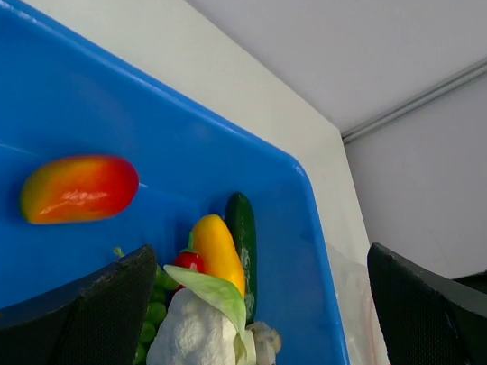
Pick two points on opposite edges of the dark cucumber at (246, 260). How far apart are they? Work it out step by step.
Physical span: about 15.0 cm
Endpoints: (235, 193), (255, 312)
Span in pixels = sqrt((255 - 235)^2 + (312 - 193)^2) = 121 px
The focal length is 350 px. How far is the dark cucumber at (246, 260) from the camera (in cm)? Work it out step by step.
Distance = focal length * physical span / span in pixels = 350 * 15.0 / 121 = 43.4 cm
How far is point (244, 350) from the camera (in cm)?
27.2
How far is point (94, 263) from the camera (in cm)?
31.7
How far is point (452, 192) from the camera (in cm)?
86.2
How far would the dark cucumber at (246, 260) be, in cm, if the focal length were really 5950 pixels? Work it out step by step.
Distance = focal length * physical span / span in pixels = 5950 * 15.0 / 121 = 737.6 cm
